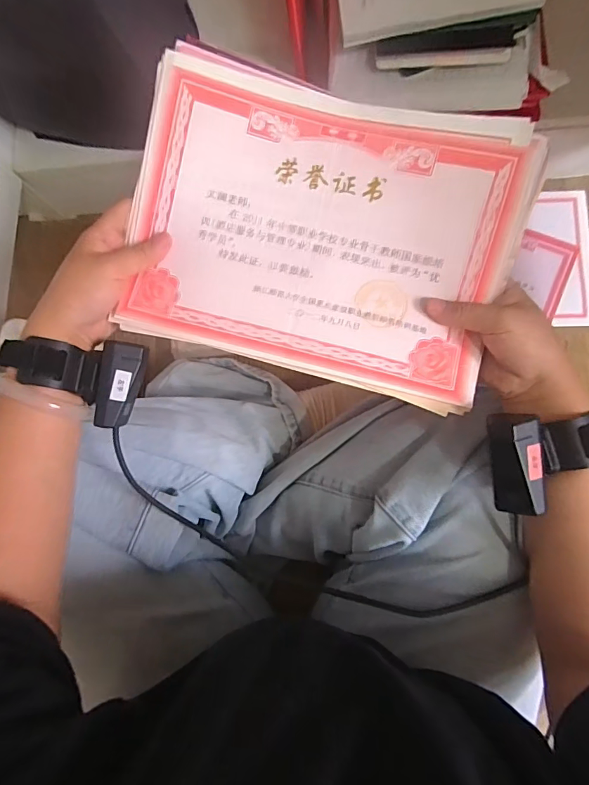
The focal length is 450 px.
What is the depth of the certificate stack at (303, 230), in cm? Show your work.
Edge pixels: (136, 185), (510, 271)
Physical span ≈ 29.7 cm
Span in pixels = √((510 - 136)² + (271 - 185)²) = 384 px
Distance = focal length × physical span / span in pixels = 450 × 29.7 / 384 = 34.8 cm
